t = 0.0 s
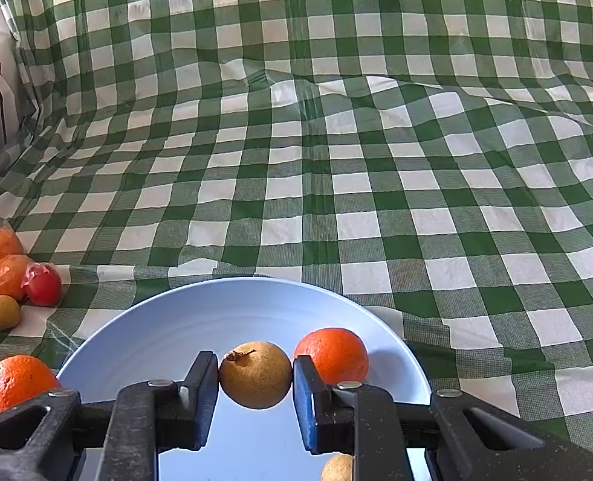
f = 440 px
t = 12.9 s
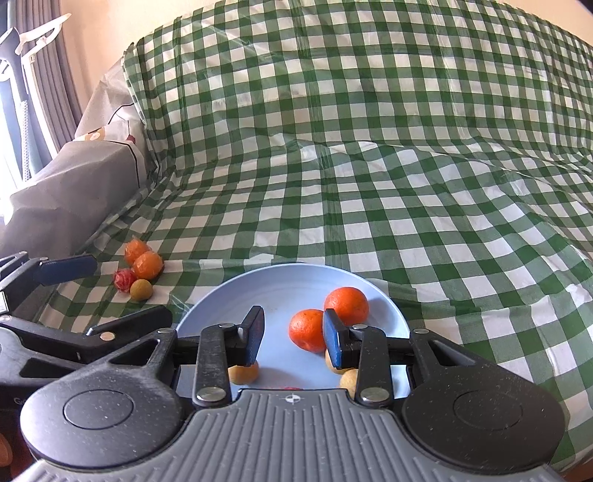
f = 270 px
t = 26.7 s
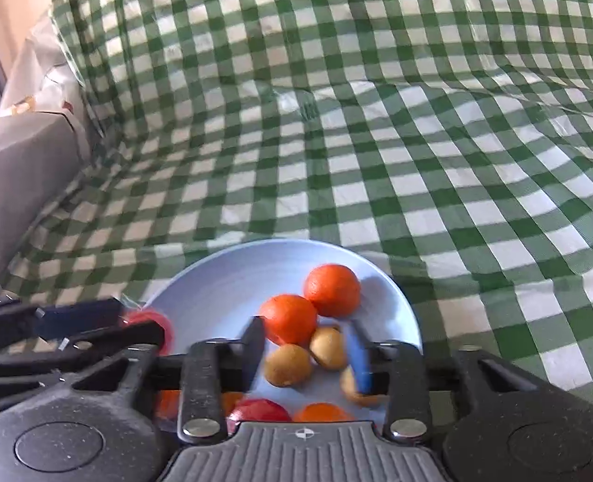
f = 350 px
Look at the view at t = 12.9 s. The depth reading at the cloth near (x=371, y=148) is 49.9 cm.
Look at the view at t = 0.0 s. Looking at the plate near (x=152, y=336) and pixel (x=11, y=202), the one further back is pixel (x=11, y=202).
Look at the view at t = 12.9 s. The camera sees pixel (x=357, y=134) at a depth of 55.3 cm.
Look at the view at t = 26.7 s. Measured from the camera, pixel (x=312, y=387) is 20.3 cm away.
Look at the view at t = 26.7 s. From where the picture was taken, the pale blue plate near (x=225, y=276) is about 28.1 cm away.
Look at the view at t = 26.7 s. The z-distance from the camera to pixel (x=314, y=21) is 51.4 cm.
